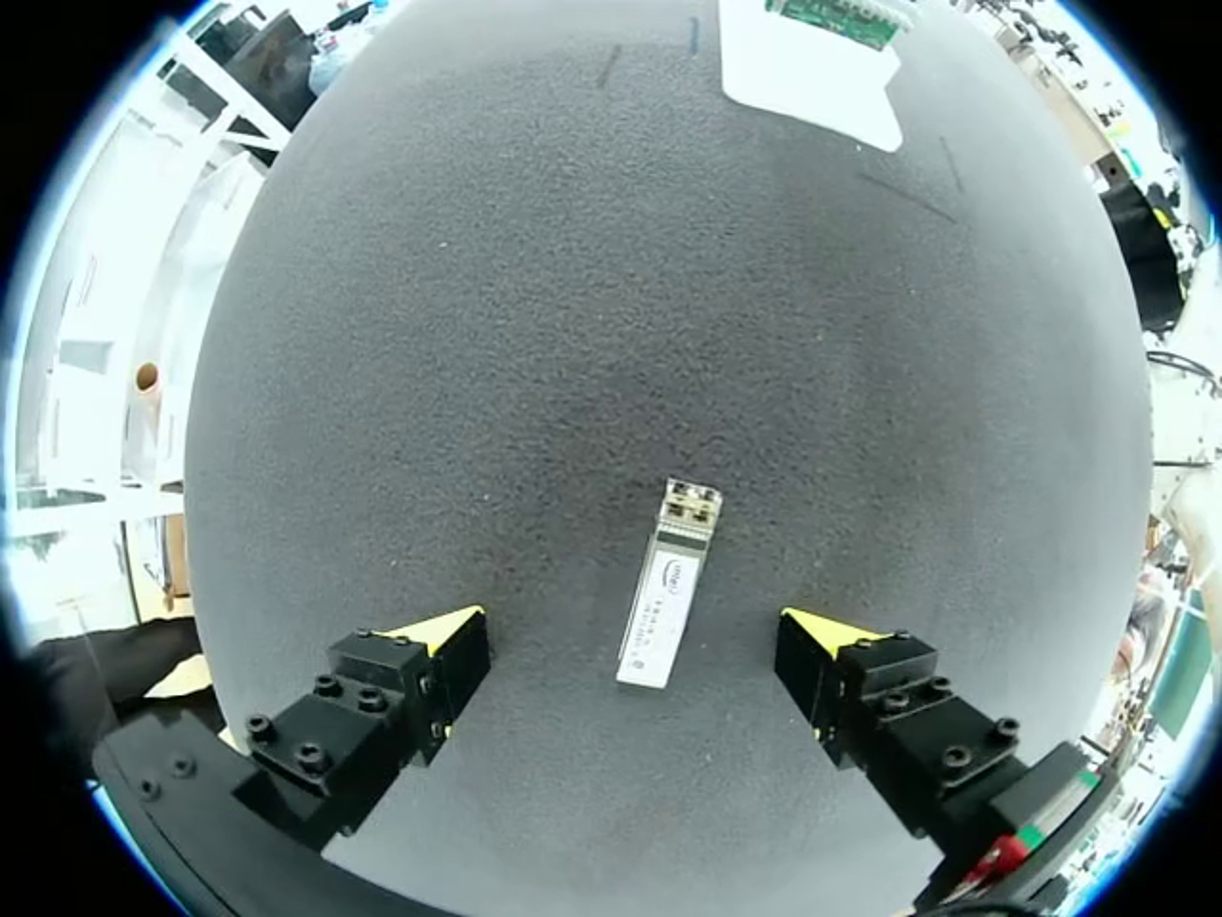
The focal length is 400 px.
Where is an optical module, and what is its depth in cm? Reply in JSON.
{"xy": [667, 608], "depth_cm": 9.7}
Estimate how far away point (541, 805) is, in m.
0.105
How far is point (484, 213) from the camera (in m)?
0.102
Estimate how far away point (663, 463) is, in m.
0.104
